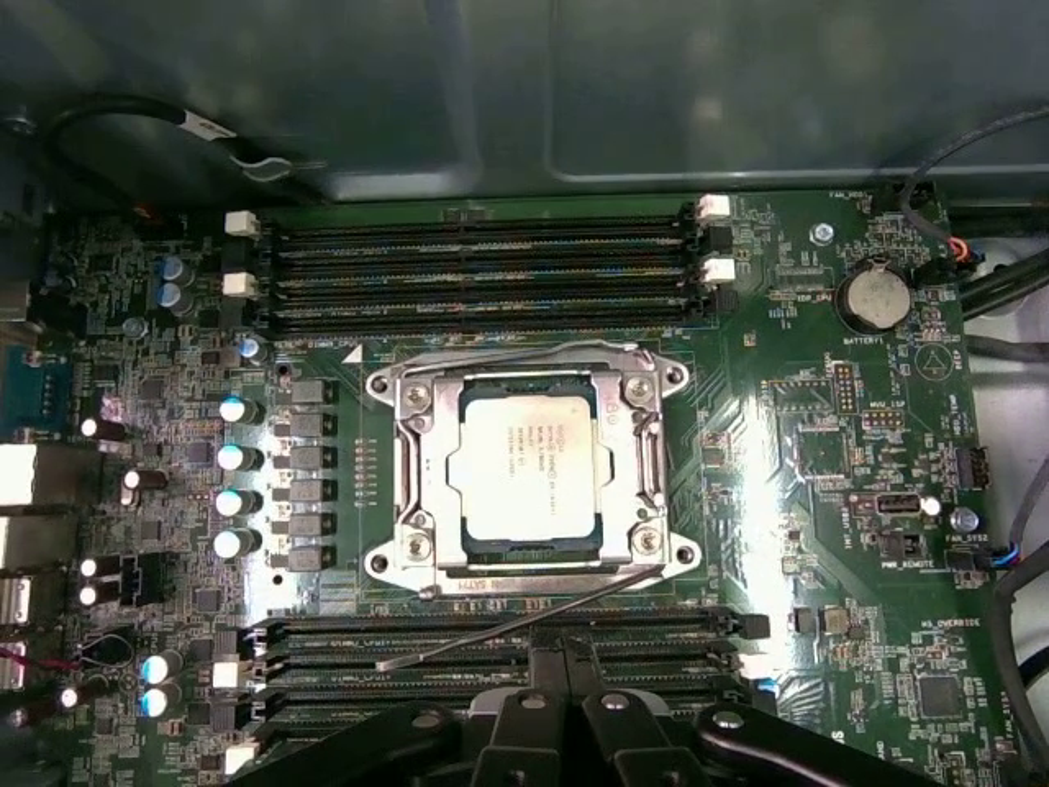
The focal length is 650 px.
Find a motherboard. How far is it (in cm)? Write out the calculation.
Pixel: (387, 430)
Endpoints: (97, 488), (984, 488)
Apparent size = 984 - 97 = 887 px
Physical size ~ 27.9 cm
Depth = focal length * physical size / apparent size = 650 * 27.9 / 887 = 20.4 cm
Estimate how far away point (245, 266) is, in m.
0.20
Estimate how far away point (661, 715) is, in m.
0.11
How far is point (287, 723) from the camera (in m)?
0.18
